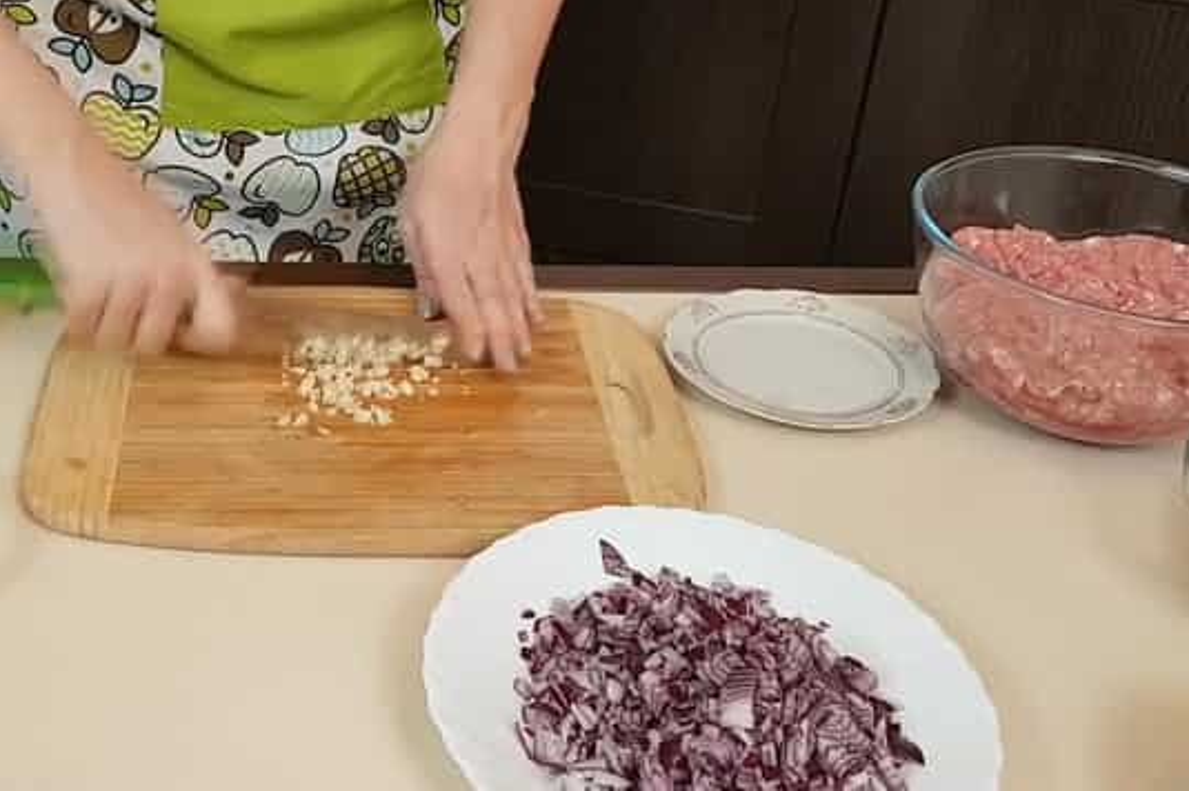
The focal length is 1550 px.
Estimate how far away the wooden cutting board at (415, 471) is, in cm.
89.0
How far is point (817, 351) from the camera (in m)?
0.997
